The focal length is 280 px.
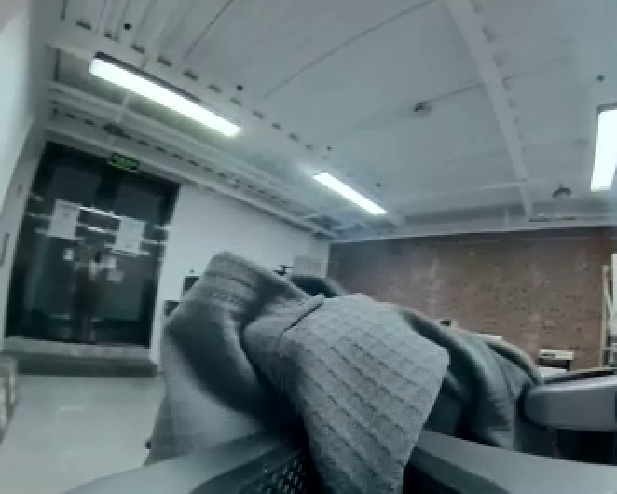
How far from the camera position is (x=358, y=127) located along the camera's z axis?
2692mm

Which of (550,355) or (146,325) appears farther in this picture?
(146,325)

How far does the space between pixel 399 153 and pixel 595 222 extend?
277.3cm

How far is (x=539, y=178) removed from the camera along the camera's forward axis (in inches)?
104.44

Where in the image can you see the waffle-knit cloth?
[353,399]

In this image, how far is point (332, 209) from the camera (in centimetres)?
435.1

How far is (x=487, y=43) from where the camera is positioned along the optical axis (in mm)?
1428

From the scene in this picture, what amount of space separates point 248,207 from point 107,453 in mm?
3952

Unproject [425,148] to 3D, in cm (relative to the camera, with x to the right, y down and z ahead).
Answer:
(121.6, -107.3, 277.8)

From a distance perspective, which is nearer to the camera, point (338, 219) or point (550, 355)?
point (550, 355)

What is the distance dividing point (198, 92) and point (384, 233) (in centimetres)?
361.5

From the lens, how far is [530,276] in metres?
3.080

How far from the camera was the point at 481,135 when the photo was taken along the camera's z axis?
234.1cm

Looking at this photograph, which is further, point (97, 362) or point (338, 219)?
point (338, 219)

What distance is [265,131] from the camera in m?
2.867

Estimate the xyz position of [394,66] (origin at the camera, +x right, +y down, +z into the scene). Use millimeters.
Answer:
(598, -1355, 1870)

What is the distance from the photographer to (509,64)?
1533 mm

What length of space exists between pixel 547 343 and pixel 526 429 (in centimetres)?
394.4
